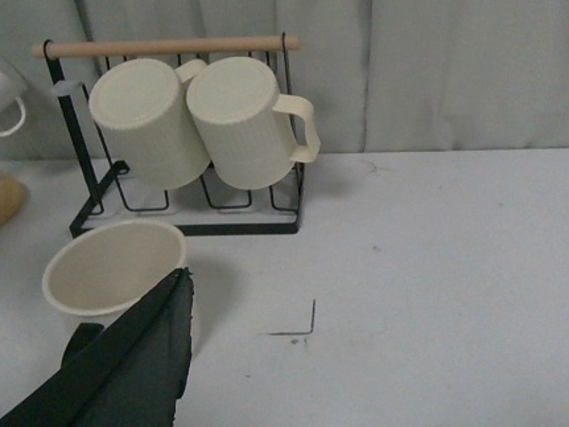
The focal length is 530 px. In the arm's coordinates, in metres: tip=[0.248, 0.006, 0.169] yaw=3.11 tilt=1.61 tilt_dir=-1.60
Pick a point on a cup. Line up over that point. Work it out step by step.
Cup: pixel (118, 272)
Where the gripper would land: below the picture
Gap right in the picture ≈ -0.195 m
Gap up in the picture ≈ 0.248 m
Picture right, in the arm's axes = (cos(yaw), sin(yaw)) = (cos(3.11), sin(3.11)) = (-1.000, 0.032)
Picture up, in the arm's axes = (-sin(yaw), cos(yaw)) = (-0.032, -1.000)
Move = gap right × picture right + gap up × picture up = -0.195 × (-1.000, 0.032) + 0.248 × (-0.032, -1.000) = (0.187, -0.254) m
New position = tip + move = (0.248, 0.006) + (0.187, -0.254) = (0.435, -0.248) m
Distance to move = √(0.187² + (-0.254)²) = 0.315 m
Already lined up (within 0.02 m)? 0.315 ≥ 0.02, so no
